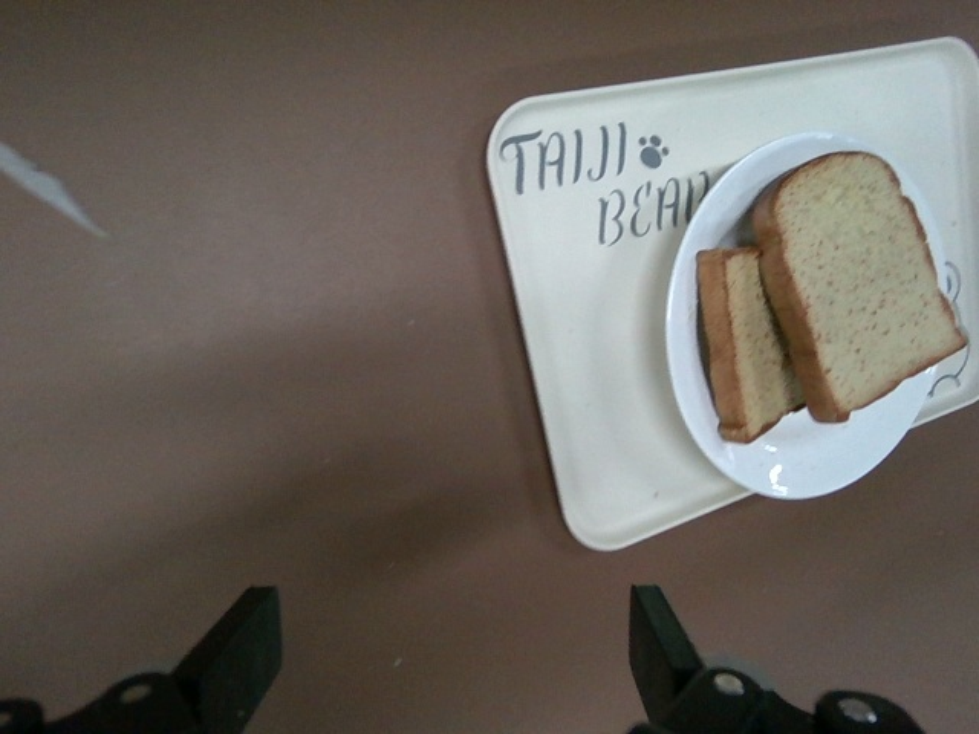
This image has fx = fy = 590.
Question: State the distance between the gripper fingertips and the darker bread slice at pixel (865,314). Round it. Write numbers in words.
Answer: thirty centimetres

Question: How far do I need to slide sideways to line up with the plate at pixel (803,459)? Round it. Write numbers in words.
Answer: right: twenty-two centimetres

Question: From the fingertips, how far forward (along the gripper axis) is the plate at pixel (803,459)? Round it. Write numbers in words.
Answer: twenty-three centimetres

